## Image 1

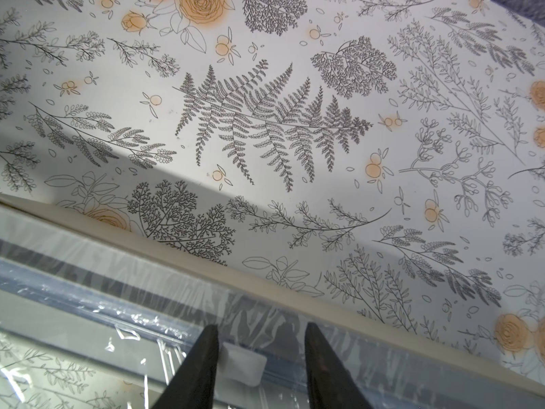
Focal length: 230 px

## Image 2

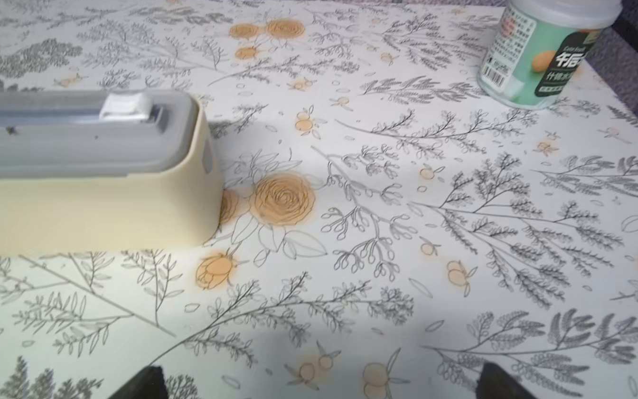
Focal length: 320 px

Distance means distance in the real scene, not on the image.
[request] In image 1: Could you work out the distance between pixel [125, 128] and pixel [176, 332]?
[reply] About 14.2 cm.
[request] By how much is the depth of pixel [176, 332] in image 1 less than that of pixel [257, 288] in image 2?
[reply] 6.0 cm.
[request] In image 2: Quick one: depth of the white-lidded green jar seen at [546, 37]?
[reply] About 22.5 cm.
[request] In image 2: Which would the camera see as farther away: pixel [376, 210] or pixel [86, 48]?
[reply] Pixel [86, 48].
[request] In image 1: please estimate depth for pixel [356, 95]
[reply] About 20.3 cm.
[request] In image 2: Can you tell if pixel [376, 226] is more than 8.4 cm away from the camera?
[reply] Yep.
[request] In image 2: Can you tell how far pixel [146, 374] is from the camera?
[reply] About 8.5 cm.
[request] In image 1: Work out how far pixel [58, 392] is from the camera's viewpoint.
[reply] About 13.5 cm.
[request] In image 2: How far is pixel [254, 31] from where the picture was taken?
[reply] About 32.3 cm.
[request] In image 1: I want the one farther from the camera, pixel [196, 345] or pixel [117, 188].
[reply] Pixel [117, 188].
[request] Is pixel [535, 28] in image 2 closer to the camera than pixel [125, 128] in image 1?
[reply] Nope.
